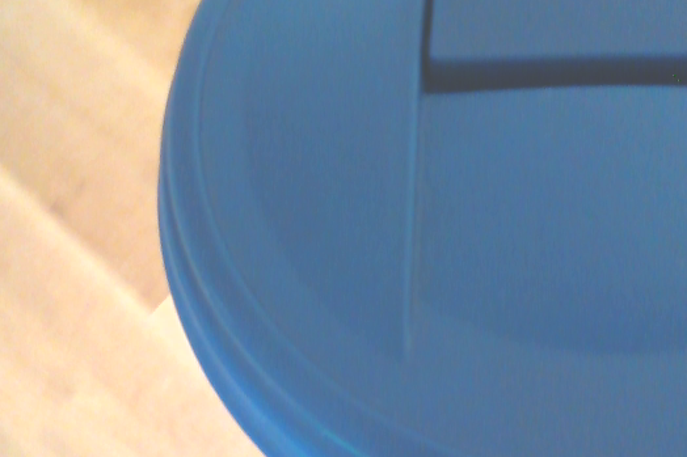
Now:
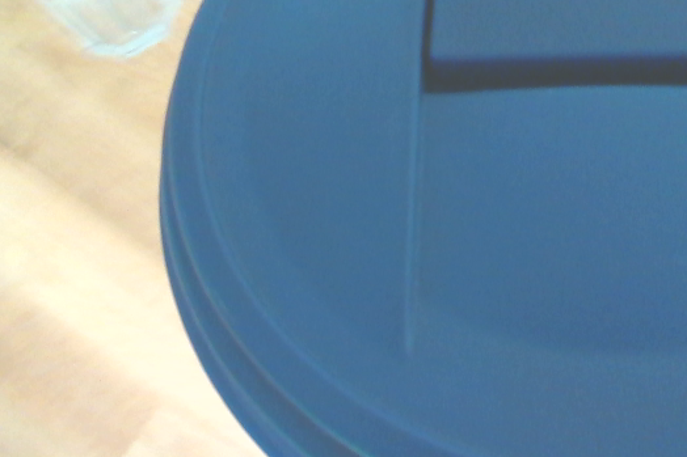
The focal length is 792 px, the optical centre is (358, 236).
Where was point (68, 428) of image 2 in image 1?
out of view
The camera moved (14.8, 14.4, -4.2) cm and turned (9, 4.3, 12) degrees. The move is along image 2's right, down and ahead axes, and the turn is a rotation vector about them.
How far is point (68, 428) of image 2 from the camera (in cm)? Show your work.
In image 1: out of view, so can't triangulate
Depth by eye ~ 42.5 cm
